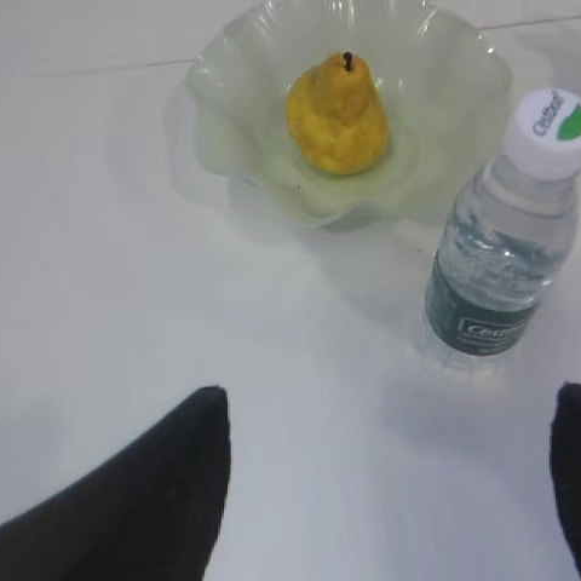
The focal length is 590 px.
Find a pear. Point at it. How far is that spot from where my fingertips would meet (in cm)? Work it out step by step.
Where the fingertips would meet: pixel (390, 427), depth ≈ 12.0 cm
Pear: pixel (337, 113), depth ≈ 37.4 cm
Forward = object depth − fingertip depth = 37.4 − 12.0 = 25.4 cm
Right of the fingertips ≈ -2.9 cm
Down from the fingertips ≈ -13.1 cm
Straight-line distance = √(forward² + right² + down²) = √(25.4² + (-2.9)² + (-13.1)²) = 28.7 cm
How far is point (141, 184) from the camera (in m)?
0.415
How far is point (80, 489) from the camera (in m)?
0.082
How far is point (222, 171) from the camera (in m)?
0.365
